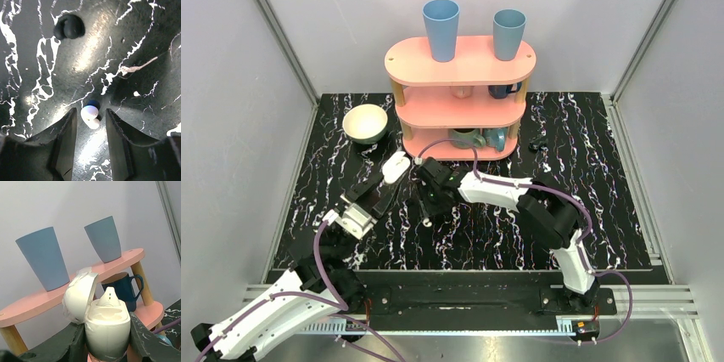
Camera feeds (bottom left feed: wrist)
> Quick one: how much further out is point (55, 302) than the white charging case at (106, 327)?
306 mm
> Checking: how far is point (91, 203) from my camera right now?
803 mm
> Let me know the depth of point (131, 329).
107 mm
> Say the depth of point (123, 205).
867 mm
